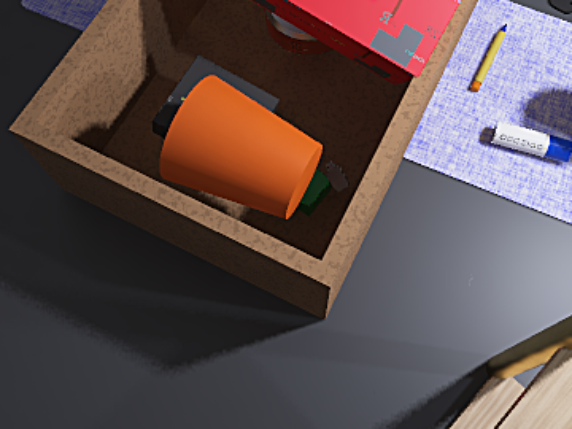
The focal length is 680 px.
<question>What is the distance between the battery at pixel column 531, row 142 and the pen at pixel column 488, row 61, measured point to point?</question>
<answer>96 mm or so.</answer>
<question>What's the distance to the battery at pixel column 531, row 142 from the camera position?</question>
<answer>About 598 mm from the camera.</answer>
<question>Give the depth of the pen at pixel column 488, row 61 relative to the camera.</question>
<answer>Roughly 638 mm.</answer>
<question>Please report the distance between the lens and the surface at column 483, row 394.</question>
<answer>Roughly 541 mm from the viewpoint.</answer>
<question>Which one is more in the foreground, the surface at column 81, row 250 or the surface at column 239, row 158?</question>
<answer>It looks like the surface at column 239, row 158 is nearer.</answer>
